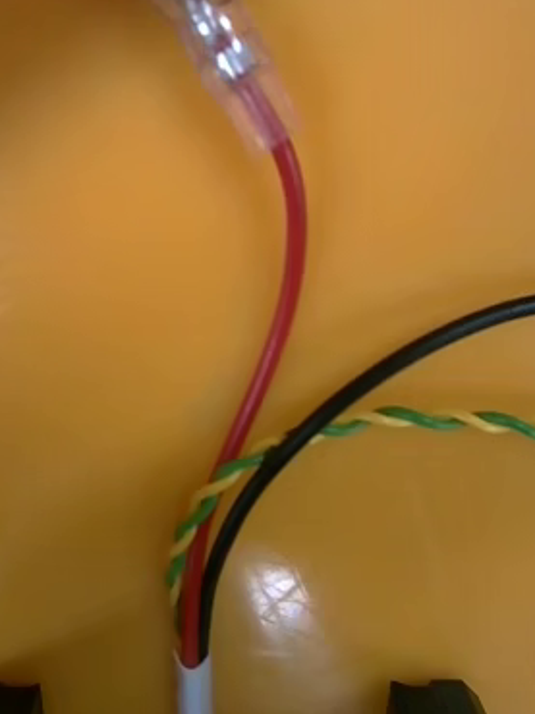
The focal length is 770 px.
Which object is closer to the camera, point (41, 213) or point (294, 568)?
point (41, 213)

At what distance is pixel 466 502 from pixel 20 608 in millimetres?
55

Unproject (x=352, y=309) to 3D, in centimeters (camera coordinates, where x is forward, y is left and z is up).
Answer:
(7.8, -0.9, 0.5)

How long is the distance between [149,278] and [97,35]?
0.91 inches

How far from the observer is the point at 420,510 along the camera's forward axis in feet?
0.29

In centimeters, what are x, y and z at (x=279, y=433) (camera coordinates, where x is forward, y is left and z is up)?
(8.4, -0.1, -0.8)

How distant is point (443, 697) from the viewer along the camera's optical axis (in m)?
0.10

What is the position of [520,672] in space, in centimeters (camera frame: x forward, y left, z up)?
(10.2, -3.3, -4.1)

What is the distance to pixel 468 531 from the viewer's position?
9.1 centimetres

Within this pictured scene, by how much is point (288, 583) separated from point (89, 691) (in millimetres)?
31

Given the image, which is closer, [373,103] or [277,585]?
[373,103]

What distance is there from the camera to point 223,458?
0.277 feet

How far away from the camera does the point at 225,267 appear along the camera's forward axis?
0.247 ft

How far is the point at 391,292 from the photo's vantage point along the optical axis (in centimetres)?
7.7

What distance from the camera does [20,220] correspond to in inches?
2.83

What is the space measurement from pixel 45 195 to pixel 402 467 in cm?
4.8

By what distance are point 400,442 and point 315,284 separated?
21mm

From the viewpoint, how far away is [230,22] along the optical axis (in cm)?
6.3

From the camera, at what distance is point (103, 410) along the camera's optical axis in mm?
82

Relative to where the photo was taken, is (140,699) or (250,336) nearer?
(250,336)
